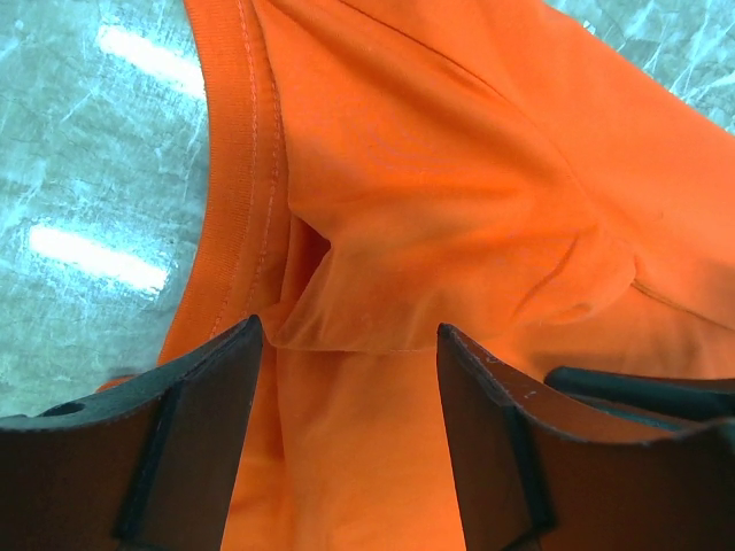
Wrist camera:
1. Is the orange cloth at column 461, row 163 positioned to the left or right of the gripper in this frame? Tell me briefly.
Right, I think.
2. How far forward until the jaws are level with the orange cloth? Tell me briefly.
Still 0.079 metres.
